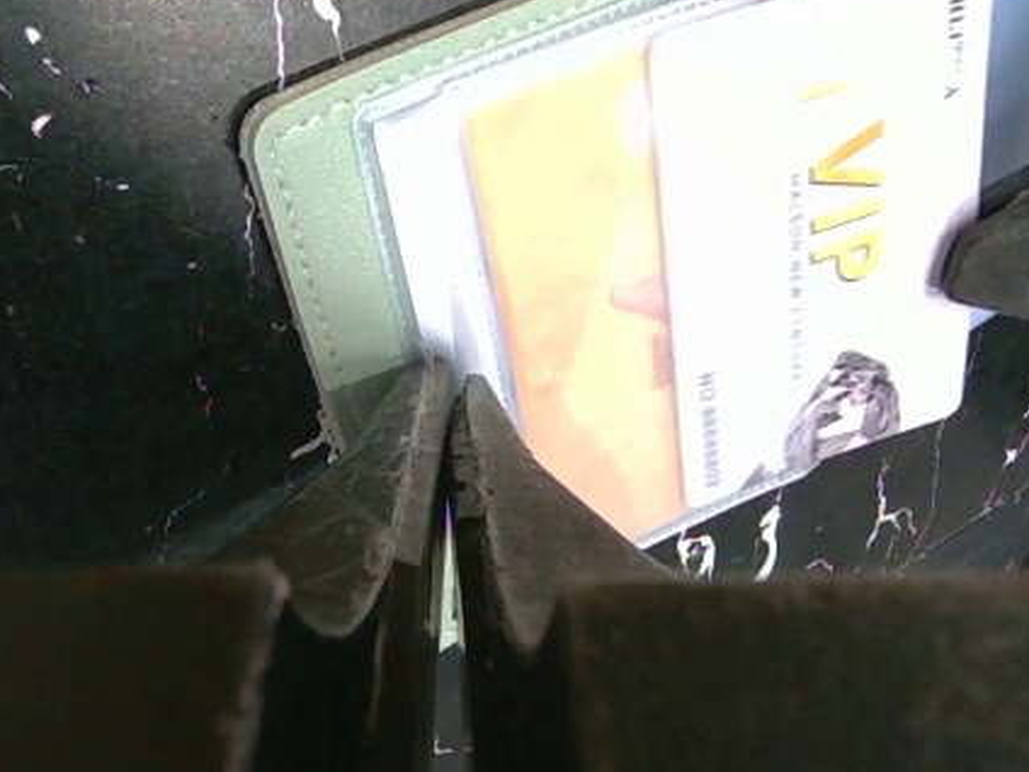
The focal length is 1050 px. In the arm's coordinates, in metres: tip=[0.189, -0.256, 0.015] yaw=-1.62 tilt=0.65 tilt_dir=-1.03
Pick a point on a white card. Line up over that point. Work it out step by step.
White card: at (821, 231)
Where the gripper would land: (427, 374)
Gap right in the image ~ 0.059 m
Gap up in the image ~ 0.015 m
Image right, in the arm's axes = (cos(yaw), sin(yaw)) = (cos(-1.62), sin(-1.62)) = (-0.049, -0.999)
Image up, in the arm's axes = (-sin(yaw), cos(yaw)) = (0.999, -0.049)
Move = gap right * image right + gap up * image up = 0.059 * (-0.049, -0.999) + 0.015 * (0.999, -0.049) = (0.012, -0.060) m
Goal = tip + move = (0.189, -0.256) + (0.012, -0.060) = (0.201, -0.316) m
Distance to move = sqrt(0.012**2 + (-0.060)**2) = 0.061 m
Lined up already (within 0.02 m)? 0.061 >= 0.02, so no
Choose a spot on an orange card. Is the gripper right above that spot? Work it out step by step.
Orange card: at (554, 280)
Where the gripper would land: (427, 374)
Gap right in the image ~ 0.016 m
Gap up in the image ~ 0.015 m
Image right, in the arm's axes = (cos(yaw), sin(yaw)) = (cos(-1.62), sin(-1.62)) = (-0.049, -0.999)
Image up, in the arm's axes = (-sin(yaw), cos(yaw)) = (0.999, -0.049)
Move = gap right * image right + gap up * image up = 0.016 * (-0.049, -0.999) + 0.015 * (0.999, -0.049) = (0.014, -0.017) m
Goal = tip + move = (0.189, -0.256) + (0.014, -0.017) = (0.203, -0.273) m
Distance to move = sqrt(0.014**2 + (-0.017)**2) = 0.022 m
Lined up (within 0.02 m)? 0.022 >= 0.02, so no
